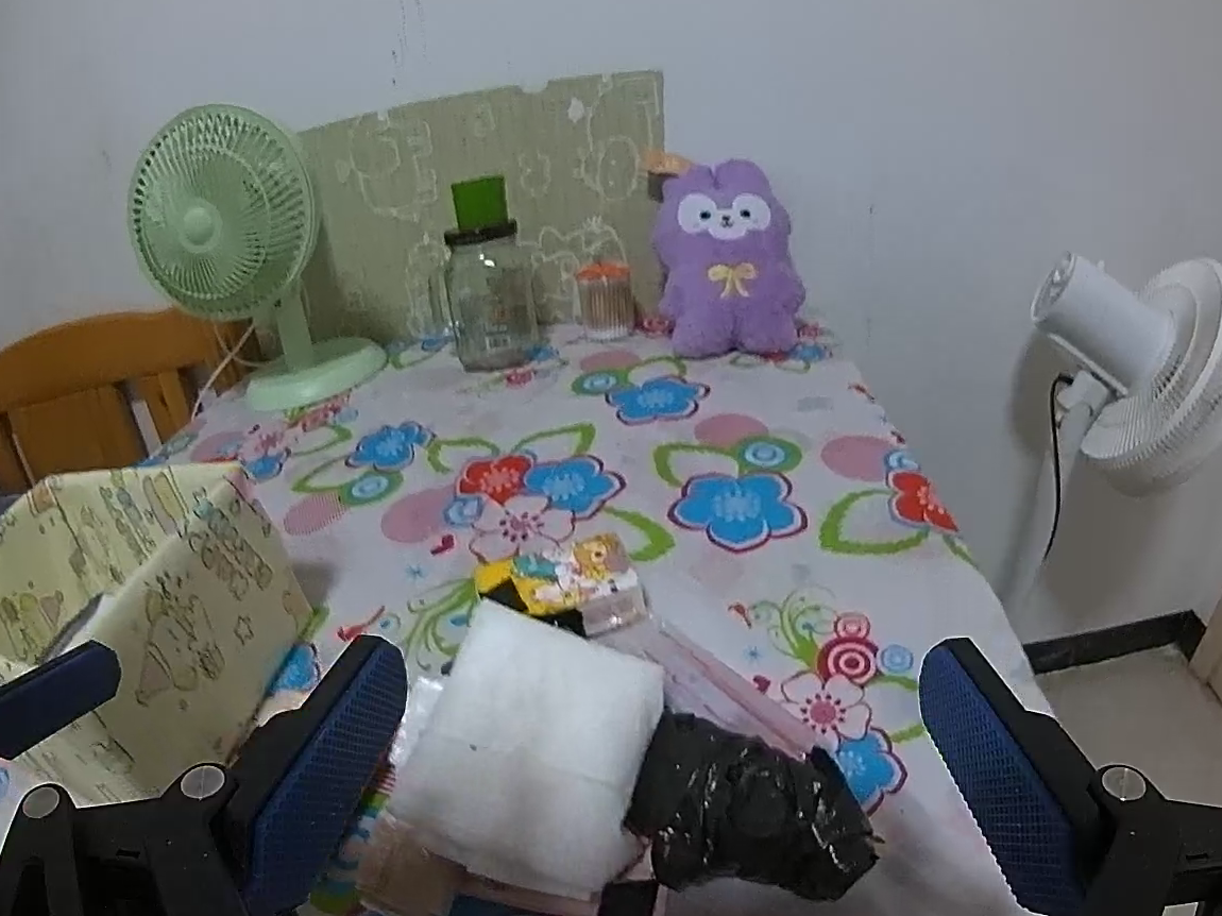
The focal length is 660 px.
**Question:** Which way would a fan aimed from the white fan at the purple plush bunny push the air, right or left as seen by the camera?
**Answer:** left

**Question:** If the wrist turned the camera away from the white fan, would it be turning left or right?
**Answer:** left

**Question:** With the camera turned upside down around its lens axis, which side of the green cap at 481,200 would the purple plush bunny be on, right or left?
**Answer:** left

